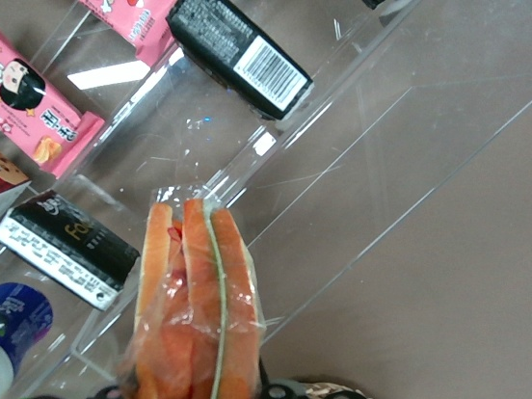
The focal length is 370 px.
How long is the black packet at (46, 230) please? 7.2 centimeters
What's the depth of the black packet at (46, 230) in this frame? 20.5 centimeters
